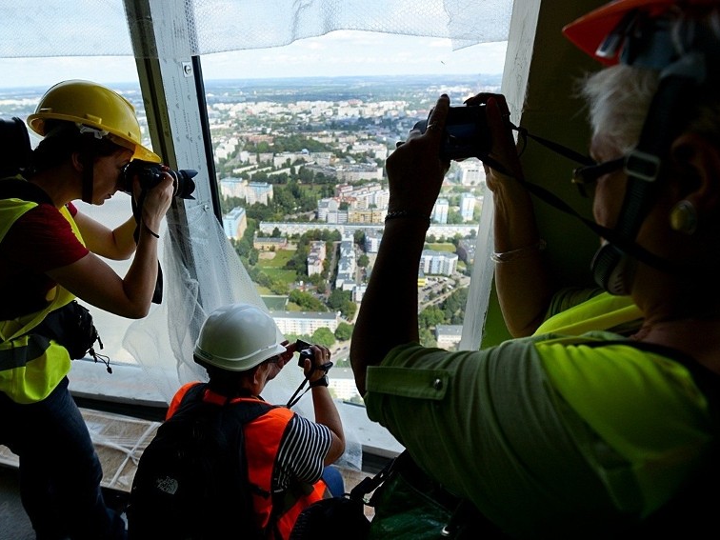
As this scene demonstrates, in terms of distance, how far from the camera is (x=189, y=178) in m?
1.22

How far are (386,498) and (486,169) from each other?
2.15ft

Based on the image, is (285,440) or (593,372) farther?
(285,440)

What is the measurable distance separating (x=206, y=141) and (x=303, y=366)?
863mm

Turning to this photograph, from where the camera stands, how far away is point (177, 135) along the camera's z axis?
135 centimetres

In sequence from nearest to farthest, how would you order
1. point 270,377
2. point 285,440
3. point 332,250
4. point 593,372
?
point 593,372 → point 285,440 → point 270,377 → point 332,250

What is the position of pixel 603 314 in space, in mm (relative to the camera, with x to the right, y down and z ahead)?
(359, 66, 639)

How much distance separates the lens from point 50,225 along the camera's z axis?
37.4 inches

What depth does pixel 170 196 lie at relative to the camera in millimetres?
1154

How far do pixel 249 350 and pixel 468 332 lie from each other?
0.65 m

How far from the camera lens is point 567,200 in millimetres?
971

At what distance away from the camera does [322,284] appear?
158 centimetres

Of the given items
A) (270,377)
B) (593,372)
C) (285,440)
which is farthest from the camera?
(270,377)

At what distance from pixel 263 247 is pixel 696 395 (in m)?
1.43

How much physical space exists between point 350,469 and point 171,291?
3.44 ft

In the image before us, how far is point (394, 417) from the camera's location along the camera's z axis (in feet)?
1.76

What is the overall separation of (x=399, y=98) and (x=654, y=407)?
3.55 feet

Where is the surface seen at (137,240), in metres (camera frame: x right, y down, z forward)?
(-0.60, -0.08, 1.11)

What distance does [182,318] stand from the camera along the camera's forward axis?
1.56 metres

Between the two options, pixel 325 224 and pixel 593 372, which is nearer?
pixel 593 372

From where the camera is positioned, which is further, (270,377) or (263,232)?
(263,232)

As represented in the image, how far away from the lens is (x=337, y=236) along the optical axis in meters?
1.52

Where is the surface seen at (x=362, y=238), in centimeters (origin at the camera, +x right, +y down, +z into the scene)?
(1, -11, 150)
